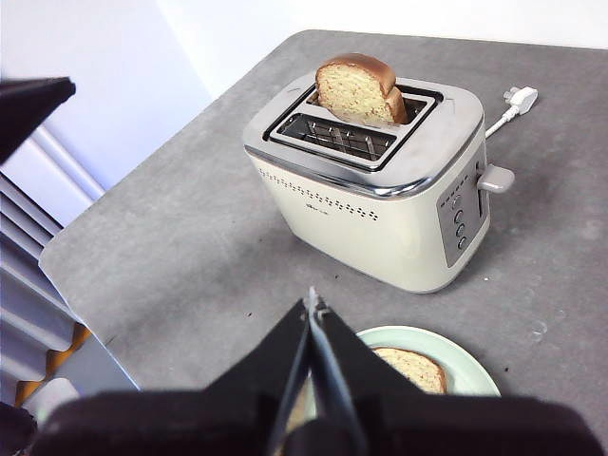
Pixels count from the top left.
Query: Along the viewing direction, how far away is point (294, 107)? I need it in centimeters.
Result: approximately 48.9cm
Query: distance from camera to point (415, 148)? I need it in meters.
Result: approximately 0.377m
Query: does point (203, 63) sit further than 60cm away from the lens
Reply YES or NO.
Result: YES
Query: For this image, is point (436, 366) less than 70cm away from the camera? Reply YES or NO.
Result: YES
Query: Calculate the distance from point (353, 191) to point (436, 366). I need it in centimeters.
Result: approximately 18.9cm
